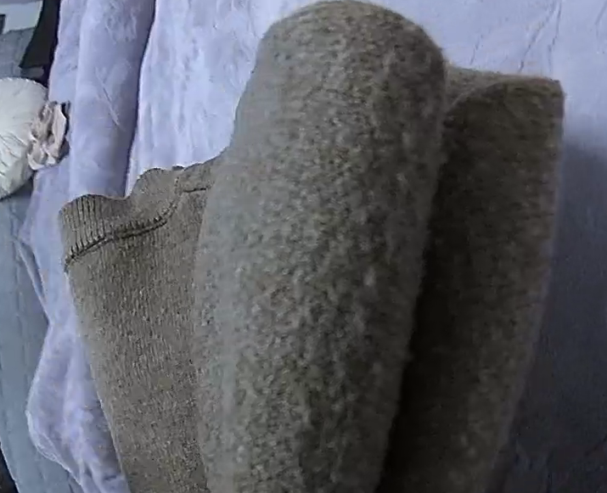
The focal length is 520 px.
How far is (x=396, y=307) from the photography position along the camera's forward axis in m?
0.060

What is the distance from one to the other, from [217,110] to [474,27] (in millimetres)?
214

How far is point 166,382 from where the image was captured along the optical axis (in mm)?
160

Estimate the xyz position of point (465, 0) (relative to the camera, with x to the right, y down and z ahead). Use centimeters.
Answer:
(5.2, -8.5, 15.5)

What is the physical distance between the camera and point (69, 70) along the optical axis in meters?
1.082

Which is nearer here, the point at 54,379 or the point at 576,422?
the point at 576,422

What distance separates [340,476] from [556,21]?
5.27 inches

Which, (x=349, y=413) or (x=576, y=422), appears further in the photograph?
(x=576, y=422)

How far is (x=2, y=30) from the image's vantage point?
1.749m

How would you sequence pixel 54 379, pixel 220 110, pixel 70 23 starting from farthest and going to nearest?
1. pixel 70 23
2. pixel 54 379
3. pixel 220 110

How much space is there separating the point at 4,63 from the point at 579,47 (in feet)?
5.752

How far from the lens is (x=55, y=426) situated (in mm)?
814

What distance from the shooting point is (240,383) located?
2.52 inches

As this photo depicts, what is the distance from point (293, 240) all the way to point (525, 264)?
0.103 feet

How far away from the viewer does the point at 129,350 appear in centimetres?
17.5

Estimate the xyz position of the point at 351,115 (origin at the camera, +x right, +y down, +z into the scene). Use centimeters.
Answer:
(0.6, -1.6, 6.2)

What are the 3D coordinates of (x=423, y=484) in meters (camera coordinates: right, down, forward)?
(0.017, 0.032, 0.065)

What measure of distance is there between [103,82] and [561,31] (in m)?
0.531

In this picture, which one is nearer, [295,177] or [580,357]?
[295,177]

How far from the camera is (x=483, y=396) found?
0.217ft

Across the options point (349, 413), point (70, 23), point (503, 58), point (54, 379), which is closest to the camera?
point (349, 413)

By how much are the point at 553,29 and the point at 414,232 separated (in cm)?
10.8

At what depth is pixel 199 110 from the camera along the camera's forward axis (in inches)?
14.64
